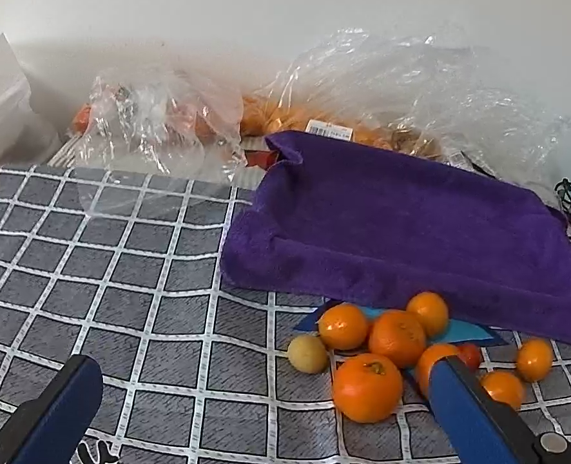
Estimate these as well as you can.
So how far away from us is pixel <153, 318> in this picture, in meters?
The camera is 0.254 meters from pixel <153, 318>.

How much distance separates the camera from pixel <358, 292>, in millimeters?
About 287 millimeters.

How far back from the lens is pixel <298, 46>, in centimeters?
Roughly 51.2 centimeters from the viewpoint.

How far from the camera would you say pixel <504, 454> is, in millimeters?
Pixel <504, 454> sits about 64 millimeters away.

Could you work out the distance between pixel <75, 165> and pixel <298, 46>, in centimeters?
Estimated: 34.0 centimeters.

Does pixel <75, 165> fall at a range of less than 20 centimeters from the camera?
no

